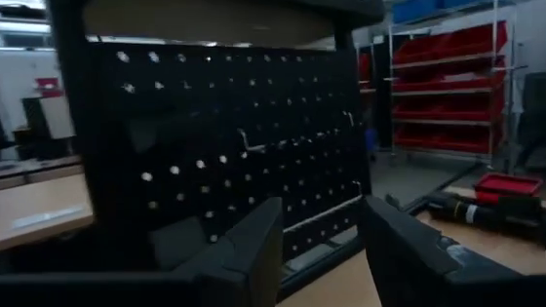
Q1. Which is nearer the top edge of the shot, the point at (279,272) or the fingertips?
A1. the fingertips

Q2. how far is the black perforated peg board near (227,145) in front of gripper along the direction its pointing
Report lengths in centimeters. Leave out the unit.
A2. 29.5

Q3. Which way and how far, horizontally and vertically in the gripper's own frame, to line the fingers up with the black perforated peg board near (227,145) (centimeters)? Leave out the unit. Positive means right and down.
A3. (-10.3, 7.2)

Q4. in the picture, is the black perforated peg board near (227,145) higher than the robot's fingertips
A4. yes

